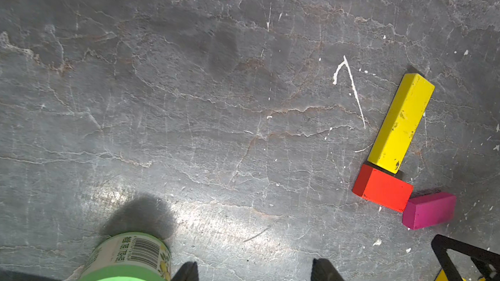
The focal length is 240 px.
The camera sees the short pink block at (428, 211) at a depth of 0.26 m.
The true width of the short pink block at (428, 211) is 0.03 m.
